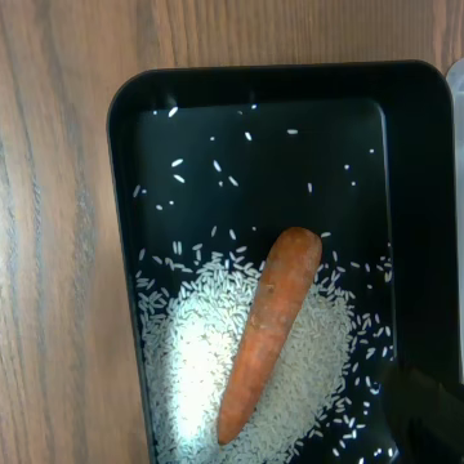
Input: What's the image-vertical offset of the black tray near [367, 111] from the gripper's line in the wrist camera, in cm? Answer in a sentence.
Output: Offset is 2.6 cm up.
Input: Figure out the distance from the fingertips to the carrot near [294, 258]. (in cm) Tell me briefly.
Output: About 14.2 cm.
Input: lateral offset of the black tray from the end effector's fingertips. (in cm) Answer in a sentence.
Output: My estimate is 11.6 cm right.
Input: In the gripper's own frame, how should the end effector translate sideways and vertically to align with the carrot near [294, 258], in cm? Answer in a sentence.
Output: It's 6.1 cm right and 3.8 cm down.
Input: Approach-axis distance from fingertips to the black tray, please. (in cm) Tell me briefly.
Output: Roughly 19.2 cm.
